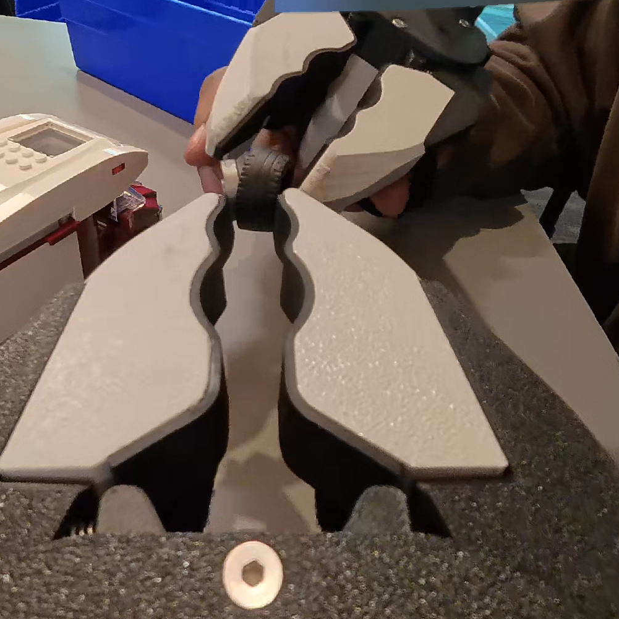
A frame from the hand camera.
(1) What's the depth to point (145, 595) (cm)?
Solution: 5.1 cm
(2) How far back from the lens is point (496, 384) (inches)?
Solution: 3.2 in
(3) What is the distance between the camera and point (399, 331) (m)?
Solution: 0.087 m
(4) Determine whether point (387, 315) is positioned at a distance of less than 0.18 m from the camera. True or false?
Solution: true
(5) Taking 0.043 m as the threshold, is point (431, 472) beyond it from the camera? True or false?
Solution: true
